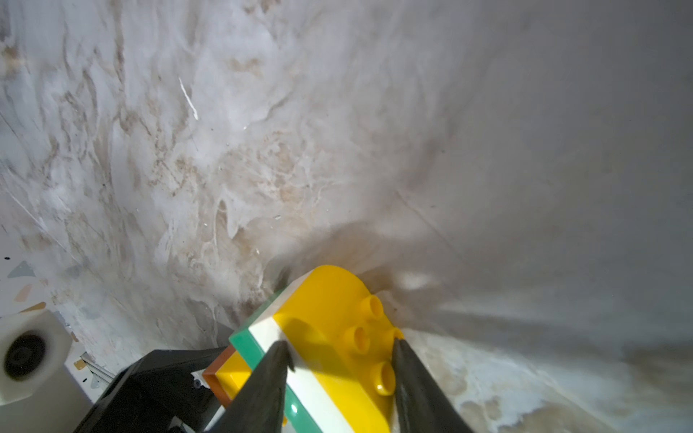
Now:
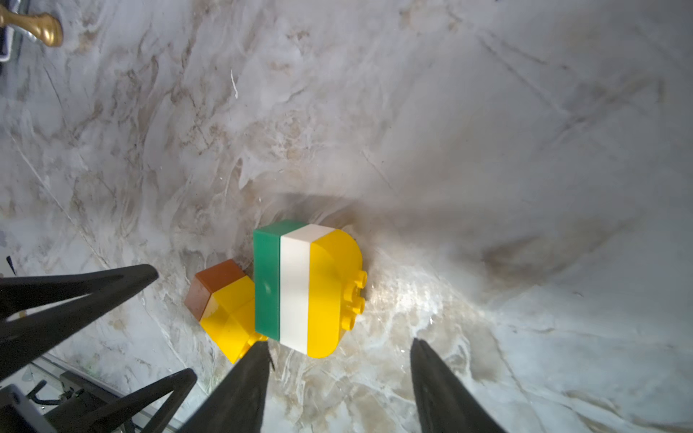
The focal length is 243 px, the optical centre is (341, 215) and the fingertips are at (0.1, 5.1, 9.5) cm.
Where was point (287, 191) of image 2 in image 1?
[291, 243]
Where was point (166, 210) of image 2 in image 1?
[158, 257]
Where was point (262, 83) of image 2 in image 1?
[225, 93]
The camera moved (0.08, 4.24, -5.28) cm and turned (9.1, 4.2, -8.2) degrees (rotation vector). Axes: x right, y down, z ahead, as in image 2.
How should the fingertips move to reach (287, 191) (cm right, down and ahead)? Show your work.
In image 1: (291, 243)
Lens distortion: small
With the camera's turn undone = (291, 243) rotated by (-9.1, -4.2, 8.2) degrees = (264, 275)
Disparity in y = 275 - 191 = 84 px
Pixels from centre = 275 - 215 = 60 px
Depth = (focal length * move down - pixels from centre * move ahead) / disparity = (243 * 4.24 - 60 * (-5.28)) / 84 = (1030.32 - (-316.8)) / 84 = 1347.12 / 84 = 16.0 cm
Right of the camera ~ -3.5 cm
Down from the camera ~ -1.4 cm
Offset = (right, down, depth) - fingertips = (-3.5, -1.4, 16.0) - (0.1, 5.1, 9.5) = (-3.6, -6.5, 6.5) cm
Between the fingers? no
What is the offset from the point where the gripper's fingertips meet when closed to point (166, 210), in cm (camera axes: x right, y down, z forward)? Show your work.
In image 1: (158, 257)
Lens distortion: small
With the camera's turn undone = (158, 257) rotated by (-9.1, -4.2, 8.2) degrees = (114, 271)
Disparity in y = 271 - 210 = 61 px
Pixels from centre = 271 - 215 = 56 px
Depth = (focal length * move down - pixels from centre * move ahead) / disparity = (243 * 4.24 - 56 * (-5.28)) / 61 = (1030.32 - (-295.68)) / 61 = 1326 / 61 = 21.7 cm
Right of the camera = (x - centre x) * depth / focal length = (166 - 341) * 21.7 / 243 = -15.6 cm
Down from the camera = (y - centre y) * depth / focal length = (210 - 215) * 21.7 / 243 = -0.4 cm
Offset = (right, down, depth) - fingertips = (-15.6, -0.4, 21.7) - (0.1, 5.1, 9.5) = (-15.7, -5.5, 12.2) cm
Between the fingers? no
